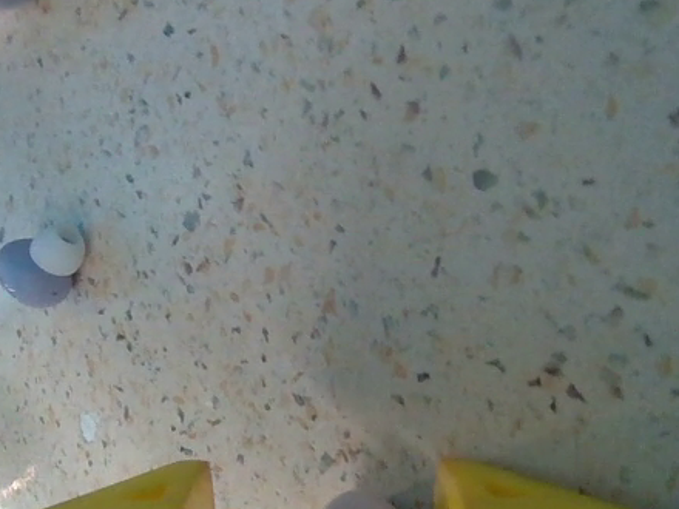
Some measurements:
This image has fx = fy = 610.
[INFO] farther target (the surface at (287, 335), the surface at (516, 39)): surface at (287, 335)
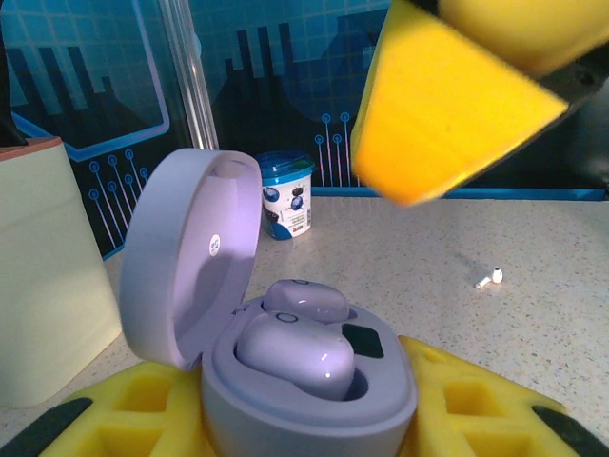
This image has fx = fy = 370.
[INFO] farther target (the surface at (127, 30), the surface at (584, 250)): surface at (127, 30)
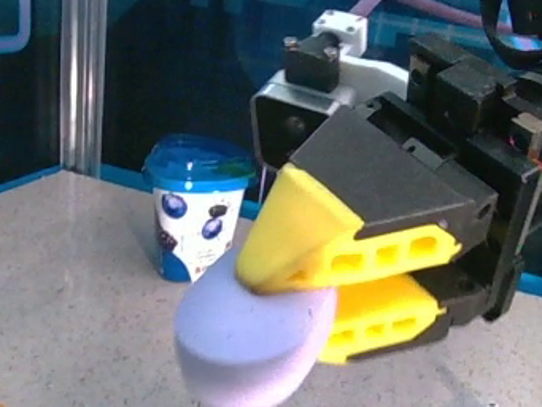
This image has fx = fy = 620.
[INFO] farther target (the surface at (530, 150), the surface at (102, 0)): surface at (102, 0)
